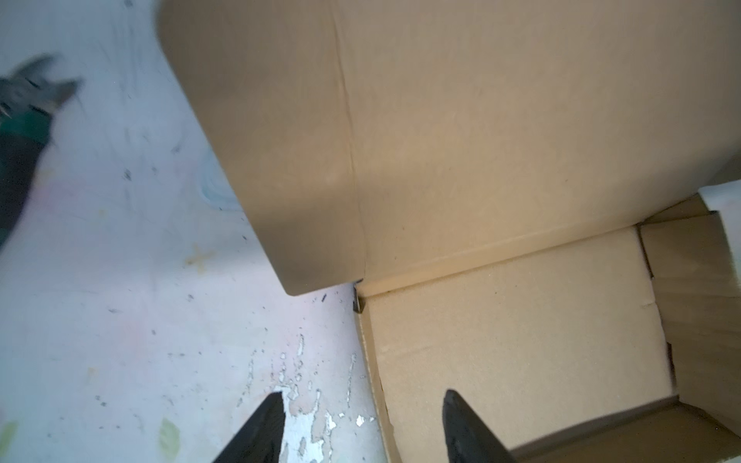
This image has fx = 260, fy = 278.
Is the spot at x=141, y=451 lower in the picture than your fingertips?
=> yes
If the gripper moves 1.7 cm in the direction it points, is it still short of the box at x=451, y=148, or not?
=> yes
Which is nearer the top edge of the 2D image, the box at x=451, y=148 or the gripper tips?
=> the box at x=451, y=148
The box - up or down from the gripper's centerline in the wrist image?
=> up
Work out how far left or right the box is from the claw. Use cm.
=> right by 3.1 cm
